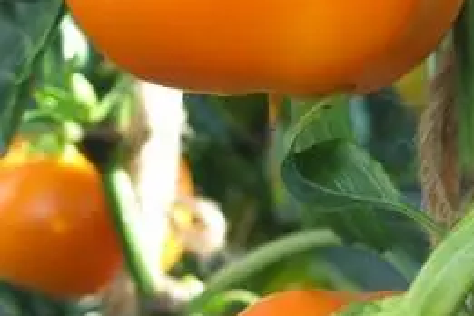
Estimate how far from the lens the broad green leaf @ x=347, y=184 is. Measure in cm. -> about 46.2 centimetres
